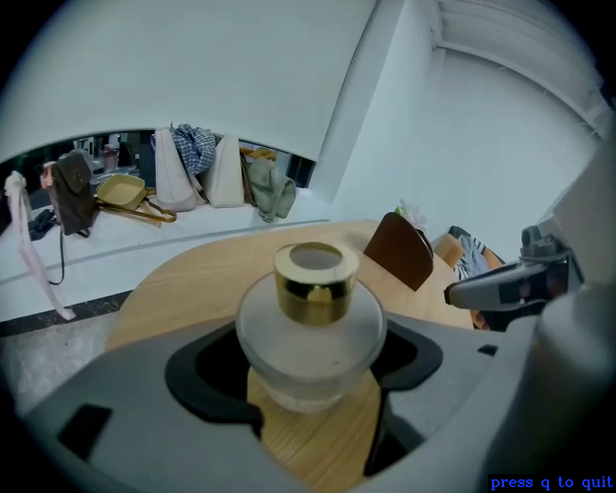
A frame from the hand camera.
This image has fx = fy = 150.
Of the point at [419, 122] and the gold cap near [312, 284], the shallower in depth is the gold cap near [312, 284].
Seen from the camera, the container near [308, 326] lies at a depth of 2.6 inches.
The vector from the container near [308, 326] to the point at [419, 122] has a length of 87.3 inches.
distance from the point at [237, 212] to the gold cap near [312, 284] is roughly 21.6 inches
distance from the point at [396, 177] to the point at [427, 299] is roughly 67.7 inches
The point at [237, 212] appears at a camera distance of 20.4 inches.
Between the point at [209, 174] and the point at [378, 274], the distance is 22.2 inches.
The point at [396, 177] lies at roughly 59.2 inches from the camera.
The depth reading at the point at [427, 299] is 10.9 inches.
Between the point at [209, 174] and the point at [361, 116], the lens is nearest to the point at [209, 174].
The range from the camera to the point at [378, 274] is 12.0 inches.
